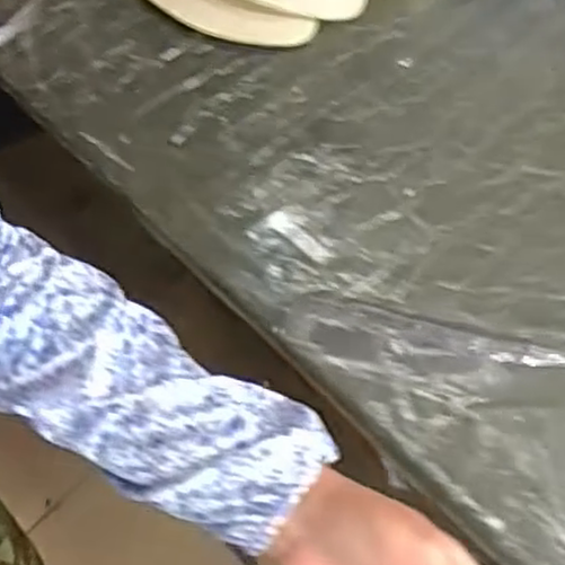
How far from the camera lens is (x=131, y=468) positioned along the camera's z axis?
40.8cm

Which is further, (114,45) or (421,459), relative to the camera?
(114,45)

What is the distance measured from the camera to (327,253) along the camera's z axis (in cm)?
62.2

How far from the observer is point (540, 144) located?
69.2 centimetres

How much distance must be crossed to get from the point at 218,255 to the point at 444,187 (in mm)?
199

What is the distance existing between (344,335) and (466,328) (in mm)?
94

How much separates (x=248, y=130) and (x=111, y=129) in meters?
0.117

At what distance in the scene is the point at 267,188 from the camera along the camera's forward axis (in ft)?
2.130

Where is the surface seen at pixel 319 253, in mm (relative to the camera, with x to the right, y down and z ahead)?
(29, -24, 621)

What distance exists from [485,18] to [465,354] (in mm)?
357

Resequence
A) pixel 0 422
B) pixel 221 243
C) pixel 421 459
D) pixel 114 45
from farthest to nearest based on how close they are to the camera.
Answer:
pixel 0 422, pixel 114 45, pixel 221 243, pixel 421 459

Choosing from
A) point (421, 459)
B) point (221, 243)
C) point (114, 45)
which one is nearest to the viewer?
point (421, 459)

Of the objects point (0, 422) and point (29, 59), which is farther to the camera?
point (0, 422)

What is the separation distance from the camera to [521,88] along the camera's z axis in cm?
71.9

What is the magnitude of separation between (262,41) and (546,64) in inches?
10.70

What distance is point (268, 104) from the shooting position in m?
0.683

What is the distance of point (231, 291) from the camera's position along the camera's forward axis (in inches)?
23.85

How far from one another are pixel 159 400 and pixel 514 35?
546 millimetres

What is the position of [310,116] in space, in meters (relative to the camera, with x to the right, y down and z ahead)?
(0.025, -0.145, 0.679)

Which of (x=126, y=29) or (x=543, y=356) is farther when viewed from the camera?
(x=126, y=29)

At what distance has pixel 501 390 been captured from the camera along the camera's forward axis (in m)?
0.588

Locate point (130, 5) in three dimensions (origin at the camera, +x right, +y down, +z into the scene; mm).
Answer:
(-145, -264, 723)

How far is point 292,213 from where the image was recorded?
63.6 cm
